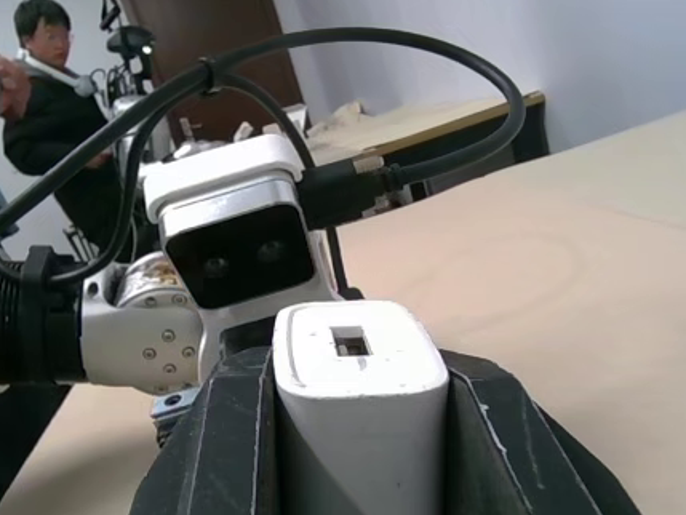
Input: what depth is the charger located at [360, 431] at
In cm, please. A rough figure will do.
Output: 7 centimetres
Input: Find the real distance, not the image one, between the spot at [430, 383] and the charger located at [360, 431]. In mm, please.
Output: 10 millimetres
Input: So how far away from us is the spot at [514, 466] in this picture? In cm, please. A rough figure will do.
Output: 6 centimetres
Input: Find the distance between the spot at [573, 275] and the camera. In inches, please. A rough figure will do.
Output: 16 inches
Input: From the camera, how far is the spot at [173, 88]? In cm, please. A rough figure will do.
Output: 22 centimetres
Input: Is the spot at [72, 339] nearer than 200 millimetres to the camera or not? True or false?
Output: false
